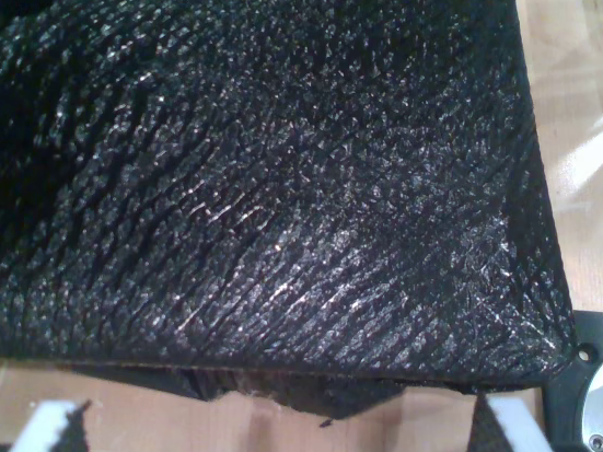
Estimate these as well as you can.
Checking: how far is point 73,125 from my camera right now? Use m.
about 0.30 m

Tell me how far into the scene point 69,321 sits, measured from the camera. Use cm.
about 26 cm

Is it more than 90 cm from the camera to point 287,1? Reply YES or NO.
NO

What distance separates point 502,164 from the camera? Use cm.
about 31 cm

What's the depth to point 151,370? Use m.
about 0.34 m

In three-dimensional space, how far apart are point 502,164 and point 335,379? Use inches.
about 5 in

